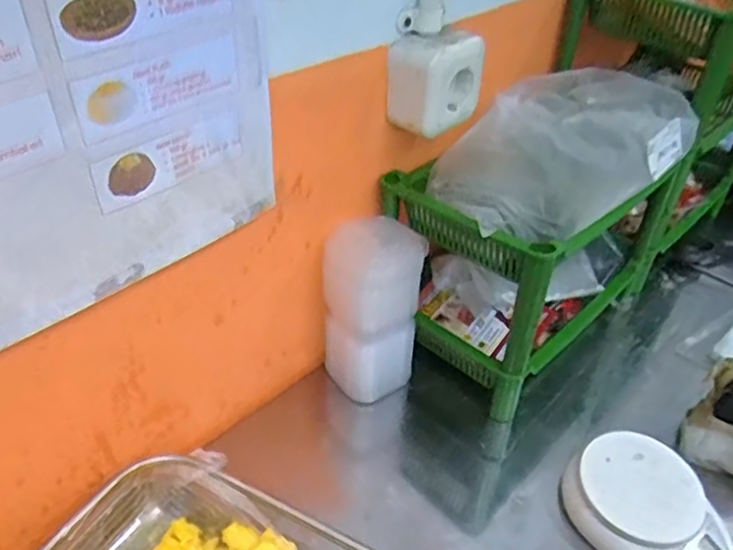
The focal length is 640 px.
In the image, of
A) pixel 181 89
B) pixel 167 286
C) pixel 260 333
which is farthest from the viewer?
pixel 260 333

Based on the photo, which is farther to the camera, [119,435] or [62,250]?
[119,435]

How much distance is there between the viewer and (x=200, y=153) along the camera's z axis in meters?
0.460

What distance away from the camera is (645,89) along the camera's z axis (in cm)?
66.4

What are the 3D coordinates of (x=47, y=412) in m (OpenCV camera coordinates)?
(-0.236, 0.102, 0.473)

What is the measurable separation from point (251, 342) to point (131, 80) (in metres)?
0.288

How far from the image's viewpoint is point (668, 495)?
565 mm

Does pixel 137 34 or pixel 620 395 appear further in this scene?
pixel 620 395

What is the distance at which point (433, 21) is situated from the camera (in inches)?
22.32

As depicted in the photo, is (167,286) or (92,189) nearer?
(92,189)

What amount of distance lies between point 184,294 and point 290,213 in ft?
0.381

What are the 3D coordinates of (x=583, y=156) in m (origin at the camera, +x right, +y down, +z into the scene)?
(0.185, -0.101, 0.544)

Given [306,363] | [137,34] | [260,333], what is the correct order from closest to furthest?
[137,34] < [260,333] < [306,363]

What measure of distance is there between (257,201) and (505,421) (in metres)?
0.342

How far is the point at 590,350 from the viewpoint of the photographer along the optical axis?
73.9cm

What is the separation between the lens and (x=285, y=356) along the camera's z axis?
66.2cm

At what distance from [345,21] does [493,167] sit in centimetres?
20.1

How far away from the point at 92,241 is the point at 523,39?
0.659 metres

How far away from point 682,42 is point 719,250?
0.296 meters

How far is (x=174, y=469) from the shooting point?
52.3 centimetres

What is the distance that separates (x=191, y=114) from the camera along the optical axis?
1.444ft

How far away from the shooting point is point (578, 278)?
2.462 ft

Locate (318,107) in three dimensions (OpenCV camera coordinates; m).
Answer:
(-0.040, -0.139, 0.529)
